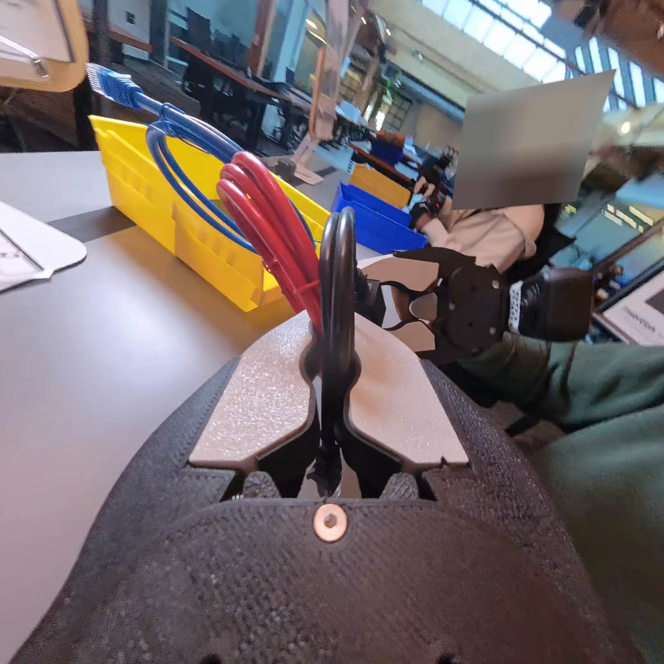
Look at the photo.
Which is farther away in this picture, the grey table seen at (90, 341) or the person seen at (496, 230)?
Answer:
The person.
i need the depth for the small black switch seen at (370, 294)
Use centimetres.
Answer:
~19.8cm.
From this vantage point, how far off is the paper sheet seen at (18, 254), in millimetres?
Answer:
~270mm.
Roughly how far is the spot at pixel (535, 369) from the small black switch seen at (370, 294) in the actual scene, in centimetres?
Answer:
~33.3cm.
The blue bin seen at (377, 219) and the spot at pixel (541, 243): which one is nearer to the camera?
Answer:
The blue bin seen at (377, 219).
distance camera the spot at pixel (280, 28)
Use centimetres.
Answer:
~432.6cm.
